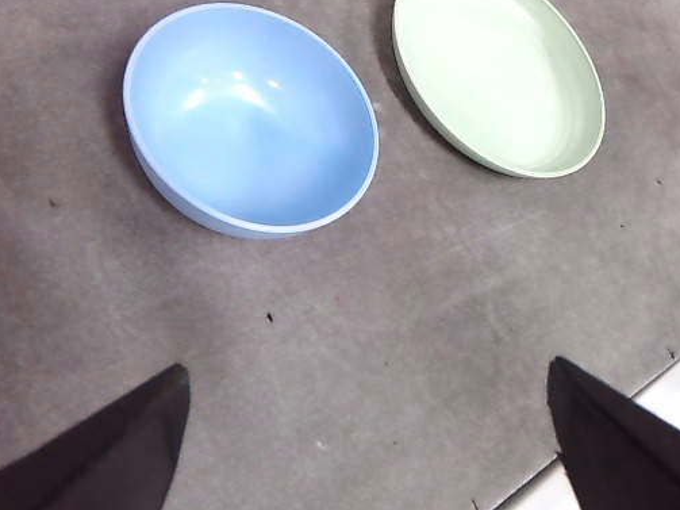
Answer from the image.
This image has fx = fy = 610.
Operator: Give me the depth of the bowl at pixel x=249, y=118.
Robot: The bowl at pixel x=249, y=118 sits about 14.7 in away.
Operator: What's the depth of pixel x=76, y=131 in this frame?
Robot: Close to 13.2 in.
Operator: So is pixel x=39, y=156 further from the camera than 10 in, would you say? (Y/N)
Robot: Y
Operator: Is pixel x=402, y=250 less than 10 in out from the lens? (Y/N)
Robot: N
